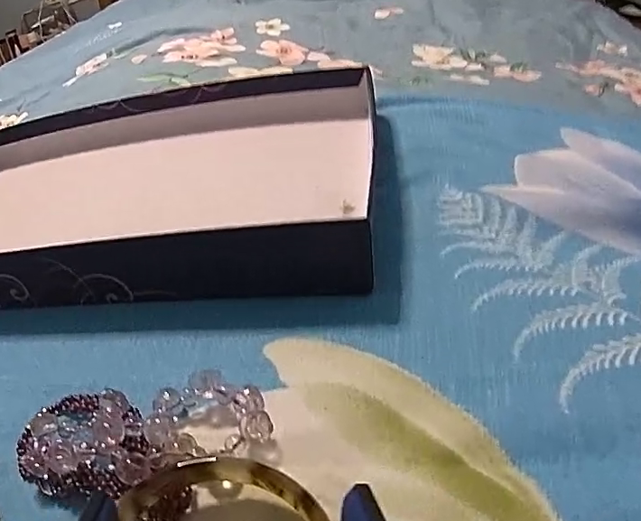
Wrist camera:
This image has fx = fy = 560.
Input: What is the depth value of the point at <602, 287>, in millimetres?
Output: ~193 millimetres
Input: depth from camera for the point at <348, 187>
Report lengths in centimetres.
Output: ~26.9 centimetres
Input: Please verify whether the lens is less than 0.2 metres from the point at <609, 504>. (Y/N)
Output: Y
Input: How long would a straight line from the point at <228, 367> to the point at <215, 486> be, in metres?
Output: ~0.046 metres
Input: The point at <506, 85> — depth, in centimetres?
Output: ~63.8 centimetres
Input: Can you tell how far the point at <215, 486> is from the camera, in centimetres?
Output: ~14.0 centimetres
